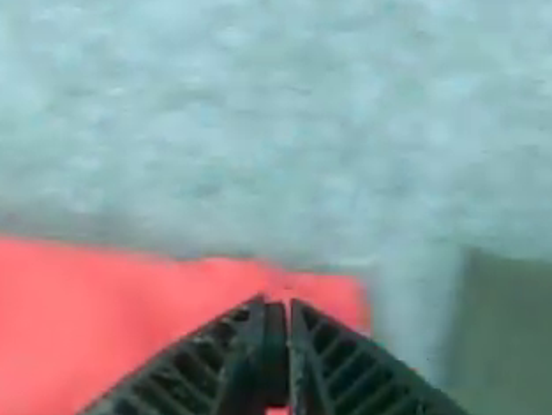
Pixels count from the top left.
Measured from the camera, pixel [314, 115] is 7.2 inches away.
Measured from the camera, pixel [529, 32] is 7.2 inches away.
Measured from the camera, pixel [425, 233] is 7.2 inches away.
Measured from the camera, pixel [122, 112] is 7.2 inches away.
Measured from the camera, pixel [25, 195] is 7.2 inches away.
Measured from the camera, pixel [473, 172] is 7.2 inches away.
